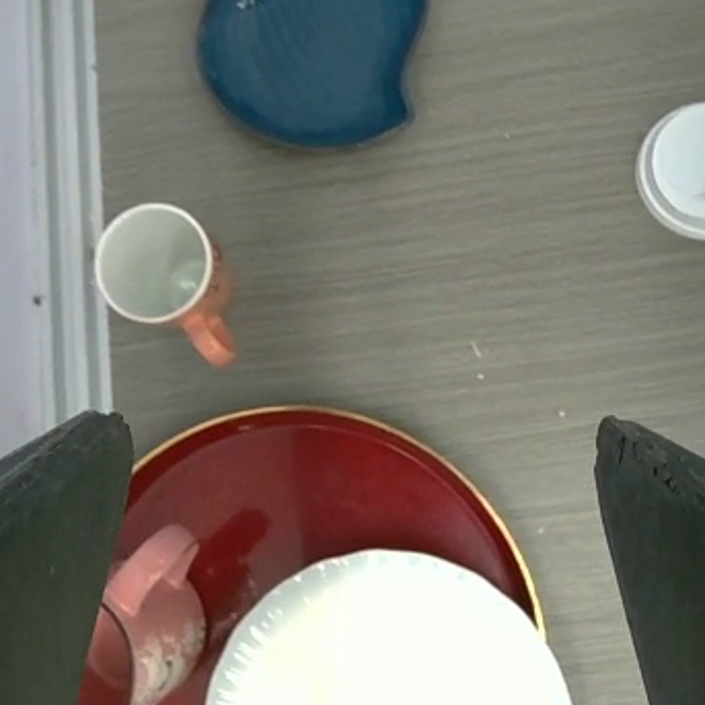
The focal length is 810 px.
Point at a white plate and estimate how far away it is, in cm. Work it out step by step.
Location: (383, 689)
Edge pixels: (212, 684), (564, 684)
Size in pixels = 564 - 212 = 352 px
Actual size: about 19.8 cm
Depth = focal length * actual size / size in pixels = 810 * 19.8 / 352 = 45.6 cm
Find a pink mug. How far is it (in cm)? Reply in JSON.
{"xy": [151, 632], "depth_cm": 42.0}
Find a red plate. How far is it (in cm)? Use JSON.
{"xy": [282, 488], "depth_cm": 51.1}
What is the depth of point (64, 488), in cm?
11.7
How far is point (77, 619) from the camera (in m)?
0.122
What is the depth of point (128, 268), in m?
0.481
